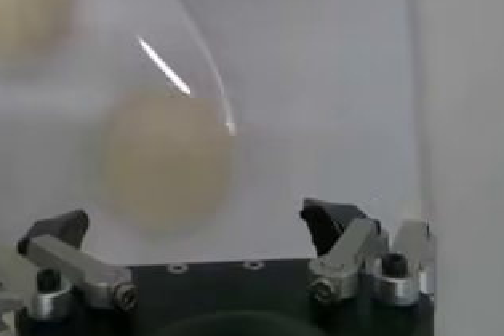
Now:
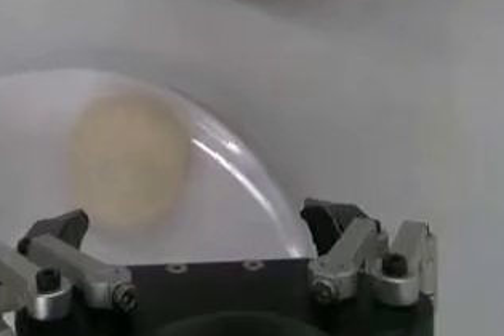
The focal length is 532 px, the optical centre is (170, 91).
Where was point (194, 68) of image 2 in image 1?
out of view
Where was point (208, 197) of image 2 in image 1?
[101, 17]
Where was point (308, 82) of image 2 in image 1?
out of view
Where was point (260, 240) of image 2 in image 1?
[164, 52]
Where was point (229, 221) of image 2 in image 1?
[129, 39]
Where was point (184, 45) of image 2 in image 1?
out of view
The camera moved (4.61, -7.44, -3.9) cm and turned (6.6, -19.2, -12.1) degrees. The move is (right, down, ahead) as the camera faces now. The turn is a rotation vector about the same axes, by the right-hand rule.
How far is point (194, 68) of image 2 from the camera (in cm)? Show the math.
Match in image 1: out of view, so can't triangulate
Depth: about 38.4 cm
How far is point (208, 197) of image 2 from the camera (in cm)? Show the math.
Match in image 1: (101, 17)
Lens distortion: small
Without the rotation = (101, 17) rotated by (-6.6, 19.2, 12.1) degrees = (291, 84)
Disparity in y = 84 - 197 = -113 px
Pixels from centre = 84 - 91 = -7 px
Depth = (focal length * move down - pixels from centre * move ahead) / disparity = (532 * (-7.44) - (-7) * (-3.9)) / (-113) = (-3958.08 - 27.3) / (-113) = -3985.38 / (-113) = 35.3 cm
